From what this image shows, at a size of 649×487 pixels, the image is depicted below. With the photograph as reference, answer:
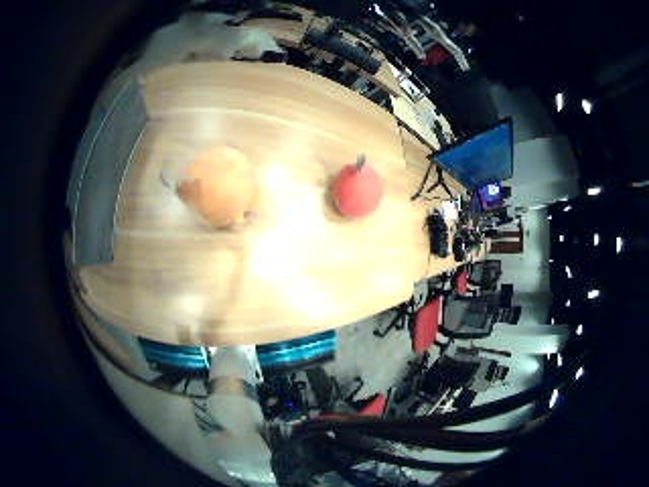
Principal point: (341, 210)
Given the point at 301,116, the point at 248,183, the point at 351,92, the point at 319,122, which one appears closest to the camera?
the point at 248,183

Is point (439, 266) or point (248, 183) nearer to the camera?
point (248, 183)

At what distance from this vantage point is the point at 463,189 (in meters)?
1.14

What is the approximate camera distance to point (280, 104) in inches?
12.05

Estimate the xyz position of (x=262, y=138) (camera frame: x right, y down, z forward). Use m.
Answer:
(-0.165, -0.179, 0.280)

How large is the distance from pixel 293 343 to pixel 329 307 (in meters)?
0.16

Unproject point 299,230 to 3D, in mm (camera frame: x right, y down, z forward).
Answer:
(-82, 15, 304)

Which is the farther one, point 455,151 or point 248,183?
point 455,151

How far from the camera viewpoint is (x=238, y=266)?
0.769 feet

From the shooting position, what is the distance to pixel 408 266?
48.3 centimetres

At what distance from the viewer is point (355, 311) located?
1.156 ft

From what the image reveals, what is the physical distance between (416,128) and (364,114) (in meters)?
0.51

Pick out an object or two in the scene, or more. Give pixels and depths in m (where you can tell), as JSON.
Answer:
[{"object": "monitor", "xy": [477, 159]}, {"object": "light wooden table", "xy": [284, 274], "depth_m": 0.277}, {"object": "red apple-like toy", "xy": [357, 187], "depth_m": 0.287}, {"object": "orange round toy", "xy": [218, 187], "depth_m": 0.155}]

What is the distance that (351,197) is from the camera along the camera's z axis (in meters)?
0.29

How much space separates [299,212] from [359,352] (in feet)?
5.34

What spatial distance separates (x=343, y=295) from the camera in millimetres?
339

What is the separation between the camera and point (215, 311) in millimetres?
198

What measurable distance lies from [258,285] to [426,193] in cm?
79.4
